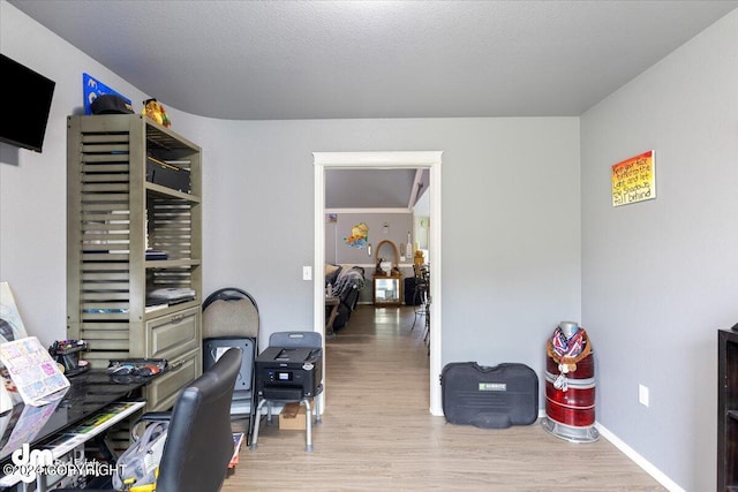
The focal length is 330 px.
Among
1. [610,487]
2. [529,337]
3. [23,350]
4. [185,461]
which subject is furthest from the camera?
[529,337]

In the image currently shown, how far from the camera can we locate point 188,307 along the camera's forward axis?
7.04 ft

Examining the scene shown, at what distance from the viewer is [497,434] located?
242 cm

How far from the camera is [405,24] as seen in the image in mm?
1557

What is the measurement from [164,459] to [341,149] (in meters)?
2.33

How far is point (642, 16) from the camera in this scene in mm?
1515

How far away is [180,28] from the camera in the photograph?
1580mm

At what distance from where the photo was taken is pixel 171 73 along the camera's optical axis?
79.0 inches

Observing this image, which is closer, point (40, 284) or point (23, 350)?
point (23, 350)

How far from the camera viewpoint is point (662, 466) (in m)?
1.91

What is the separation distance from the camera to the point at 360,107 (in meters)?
2.50

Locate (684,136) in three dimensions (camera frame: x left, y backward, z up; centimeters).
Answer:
(-171, -177, 59)

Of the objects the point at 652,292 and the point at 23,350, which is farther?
the point at 652,292

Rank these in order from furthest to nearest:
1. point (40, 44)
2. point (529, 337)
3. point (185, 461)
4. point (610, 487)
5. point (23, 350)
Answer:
point (529, 337) > point (610, 487) > point (40, 44) > point (23, 350) > point (185, 461)

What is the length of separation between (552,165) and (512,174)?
336mm

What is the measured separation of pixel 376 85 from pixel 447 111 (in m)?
0.70

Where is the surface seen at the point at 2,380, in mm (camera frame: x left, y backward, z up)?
(1340, -1193, -494)

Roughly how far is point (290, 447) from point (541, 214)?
2.62 m

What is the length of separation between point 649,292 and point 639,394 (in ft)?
2.19

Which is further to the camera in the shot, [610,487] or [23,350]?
[610,487]

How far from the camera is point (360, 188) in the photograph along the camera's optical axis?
812 cm

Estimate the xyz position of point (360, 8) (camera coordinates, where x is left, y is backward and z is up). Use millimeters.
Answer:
(39, -1453, 1058)

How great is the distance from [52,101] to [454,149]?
8.37ft
